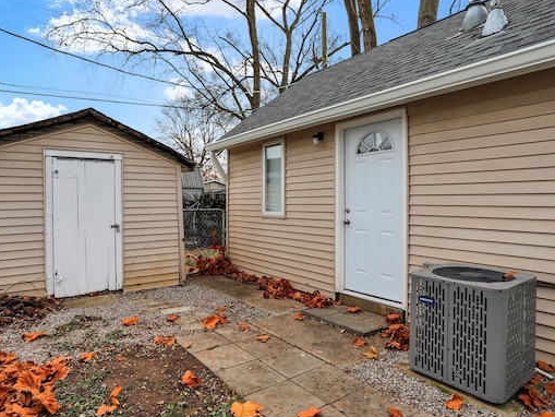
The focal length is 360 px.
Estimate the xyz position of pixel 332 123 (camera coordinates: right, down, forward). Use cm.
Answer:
(70, -108, 454)

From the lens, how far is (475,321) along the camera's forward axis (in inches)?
86.6

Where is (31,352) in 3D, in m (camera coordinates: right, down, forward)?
(-2.08, 1.21, 3.07)

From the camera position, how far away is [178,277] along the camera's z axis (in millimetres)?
5708

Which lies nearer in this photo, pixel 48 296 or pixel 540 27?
pixel 540 27

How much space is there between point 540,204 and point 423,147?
1.14 metres

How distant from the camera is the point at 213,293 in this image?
16.9ft

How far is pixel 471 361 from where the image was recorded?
2.23 meters

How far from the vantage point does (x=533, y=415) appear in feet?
6.67

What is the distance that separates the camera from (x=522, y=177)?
280cm

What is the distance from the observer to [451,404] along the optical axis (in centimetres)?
214

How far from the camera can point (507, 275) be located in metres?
2.34

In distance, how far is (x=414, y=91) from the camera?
3.21 meters

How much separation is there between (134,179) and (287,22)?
12.2 metres

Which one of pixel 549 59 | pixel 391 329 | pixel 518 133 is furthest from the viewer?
pixel 391 329

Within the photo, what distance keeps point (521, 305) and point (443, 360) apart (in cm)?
62

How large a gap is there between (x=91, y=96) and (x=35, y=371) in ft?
46.5

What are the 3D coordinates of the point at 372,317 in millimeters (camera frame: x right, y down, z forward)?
(1030, 1177, 3848)

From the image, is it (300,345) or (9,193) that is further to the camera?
(9,193)

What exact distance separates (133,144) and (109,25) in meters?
9.38

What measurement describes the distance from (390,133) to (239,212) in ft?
11.3

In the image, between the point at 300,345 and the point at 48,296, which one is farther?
the point at 48,296

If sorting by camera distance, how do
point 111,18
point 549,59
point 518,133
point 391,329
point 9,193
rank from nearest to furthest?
point 549,59, point 518,133, point 391,329, point 9,193, point 111,18
